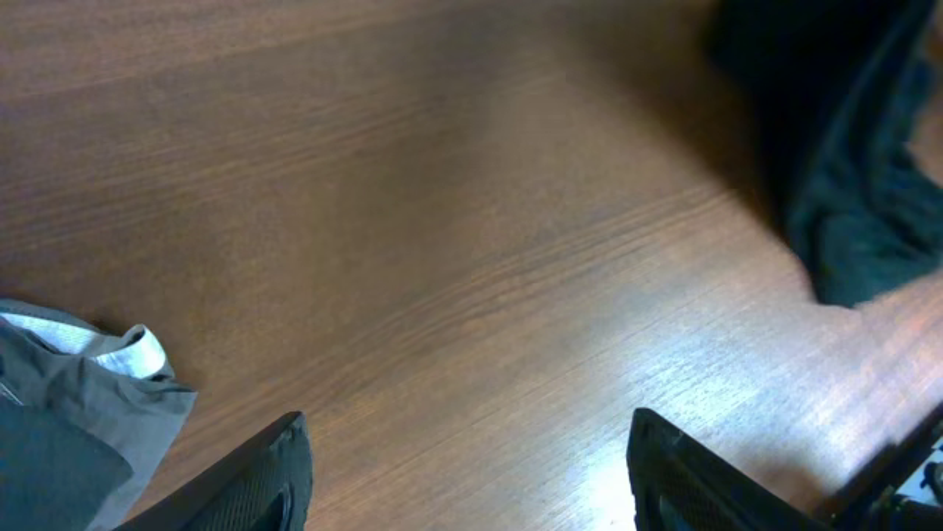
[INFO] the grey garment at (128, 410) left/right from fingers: Left: 19.9 centimeters.
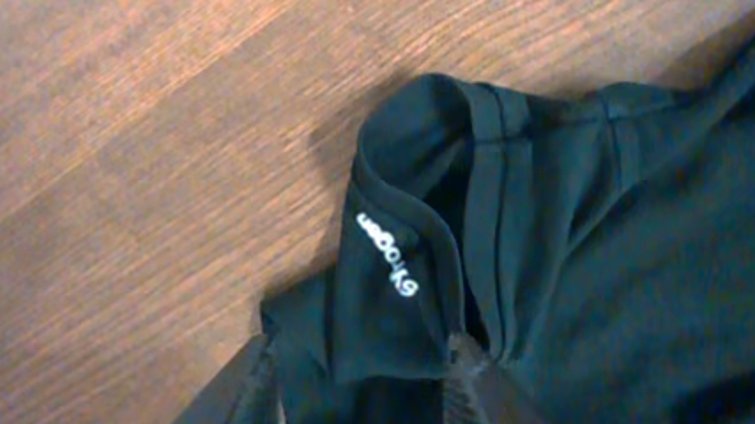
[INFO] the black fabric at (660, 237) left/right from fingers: Right: 13.0 centimeters.
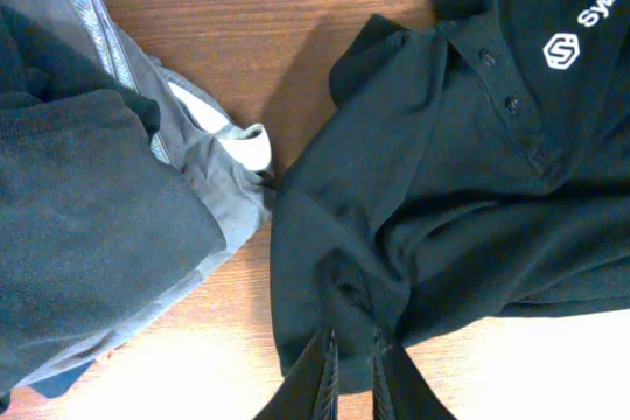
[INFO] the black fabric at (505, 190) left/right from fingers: Right: 10.9 centimeters.
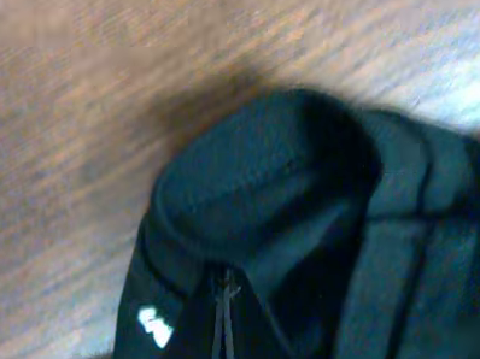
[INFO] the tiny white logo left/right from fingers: Left: 1.9 centimeters.
